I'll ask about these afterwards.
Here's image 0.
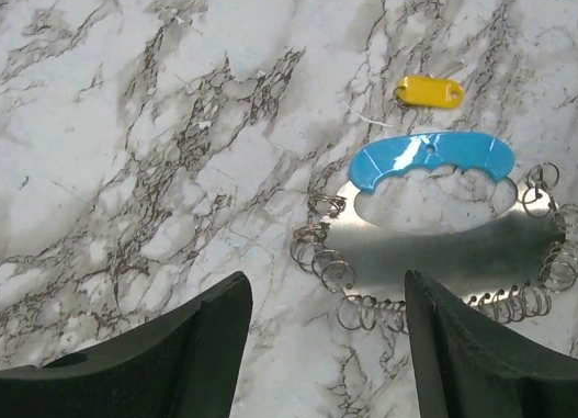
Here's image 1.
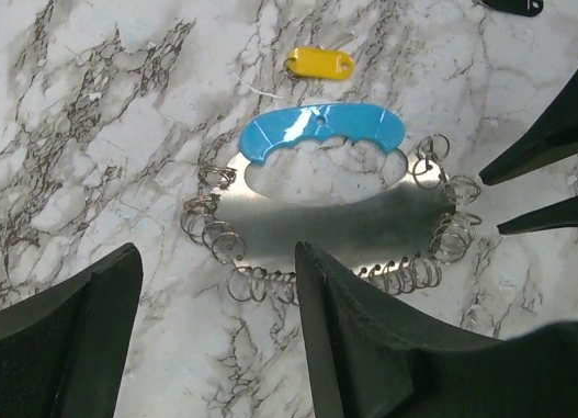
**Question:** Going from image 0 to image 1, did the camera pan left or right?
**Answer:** Right

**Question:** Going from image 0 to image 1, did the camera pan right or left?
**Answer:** Right

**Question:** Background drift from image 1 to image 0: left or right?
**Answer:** Right

